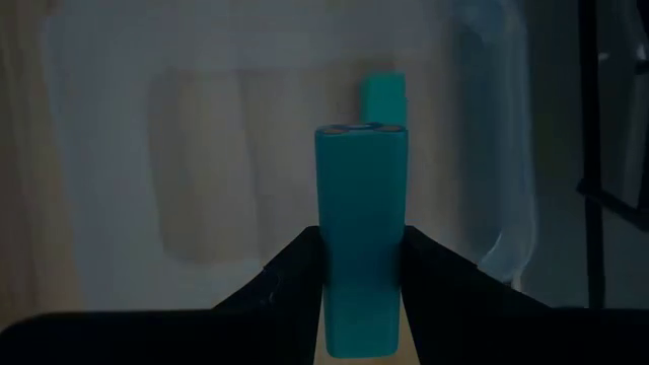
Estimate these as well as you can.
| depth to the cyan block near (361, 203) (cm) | 8.2 |
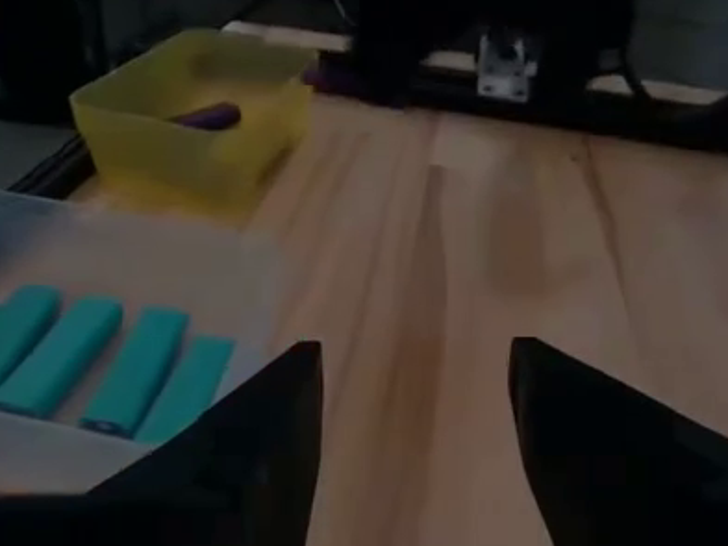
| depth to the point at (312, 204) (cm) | 45.0 |
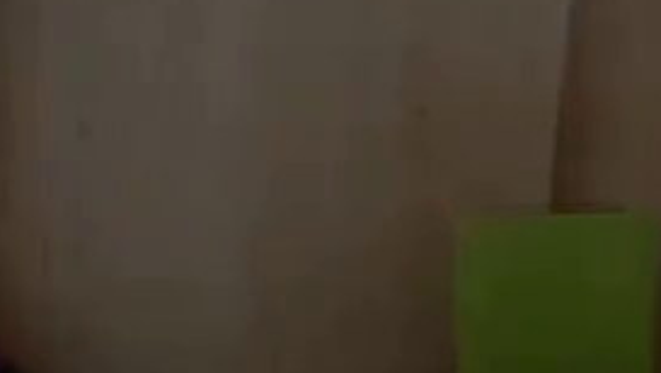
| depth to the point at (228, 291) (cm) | 10.5 |
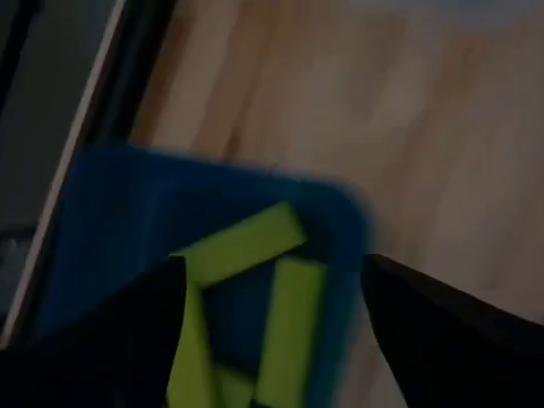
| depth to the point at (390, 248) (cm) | 19.9 |
